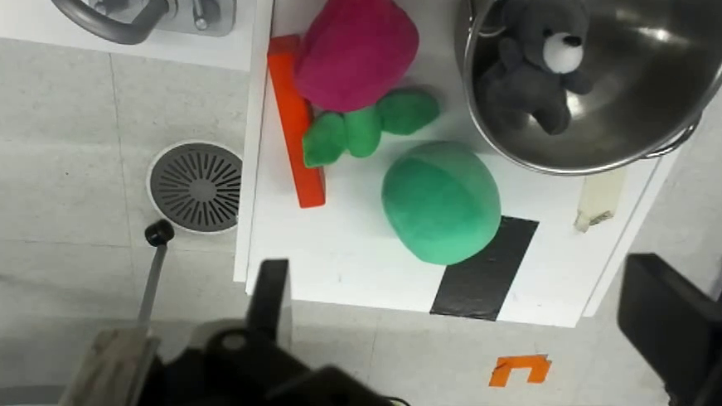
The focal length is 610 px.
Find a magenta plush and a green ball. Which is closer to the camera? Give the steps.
Magenta plush: pixel (359, 46), depth ≈ 26.8 cm
Green ball: pixel (439, 187), depth ≈ 31.8 cm
Depths: 26.8 < 31.8
Answer: magenta plush
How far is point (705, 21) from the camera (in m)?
0.281
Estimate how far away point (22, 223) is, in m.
1.369
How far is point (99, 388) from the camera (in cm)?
10.0
